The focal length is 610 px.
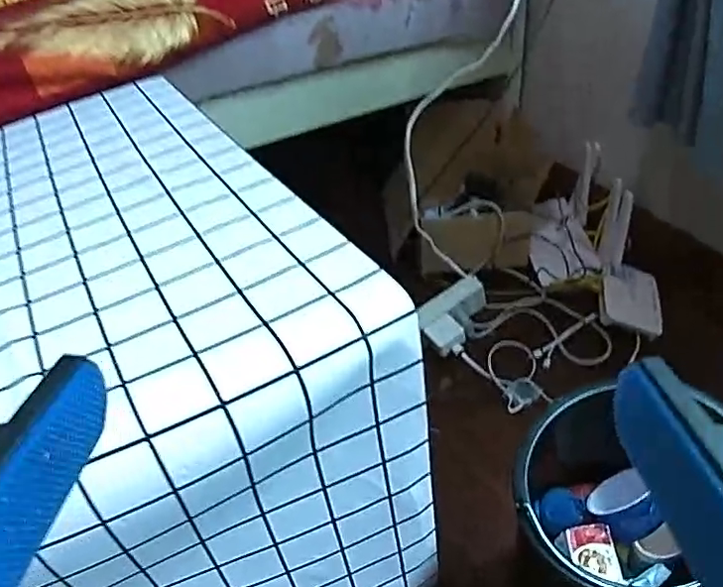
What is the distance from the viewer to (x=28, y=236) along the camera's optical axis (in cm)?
45.7

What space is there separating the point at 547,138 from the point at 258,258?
3.189ft

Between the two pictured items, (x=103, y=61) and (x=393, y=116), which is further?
(x=393, y=116)

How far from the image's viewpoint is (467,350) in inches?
36.79

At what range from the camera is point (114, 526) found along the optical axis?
12.11 inches

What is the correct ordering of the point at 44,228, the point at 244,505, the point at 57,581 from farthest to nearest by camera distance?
1. the point at 44,228
2. the point at 244,505
3. the point at 57,581

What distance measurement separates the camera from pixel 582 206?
1.137m

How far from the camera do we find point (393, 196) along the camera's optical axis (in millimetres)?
1181

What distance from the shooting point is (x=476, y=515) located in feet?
2.374

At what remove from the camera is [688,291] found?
3.294ft

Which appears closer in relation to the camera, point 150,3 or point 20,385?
point 20,385

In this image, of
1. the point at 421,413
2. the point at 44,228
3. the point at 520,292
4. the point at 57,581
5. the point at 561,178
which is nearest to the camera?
the point at 57,581

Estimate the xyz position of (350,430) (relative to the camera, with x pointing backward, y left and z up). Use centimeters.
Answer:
(-39.2, 0.7, -9.0)

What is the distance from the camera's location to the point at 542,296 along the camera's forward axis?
39.81 inches

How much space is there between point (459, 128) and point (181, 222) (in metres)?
0.851

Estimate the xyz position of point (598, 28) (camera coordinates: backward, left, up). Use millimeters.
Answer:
(-981, -442, 473)

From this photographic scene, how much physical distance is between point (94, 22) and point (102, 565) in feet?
2.217

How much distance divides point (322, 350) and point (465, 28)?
87.5cm

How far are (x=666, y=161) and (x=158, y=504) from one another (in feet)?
3.295

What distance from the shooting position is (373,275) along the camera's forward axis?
0.391 metres

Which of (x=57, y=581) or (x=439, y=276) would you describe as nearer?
(x=57, y=581)

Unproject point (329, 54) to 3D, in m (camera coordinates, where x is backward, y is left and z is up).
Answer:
(-0.905, 0.050, 0.375)

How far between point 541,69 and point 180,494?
1.104 m
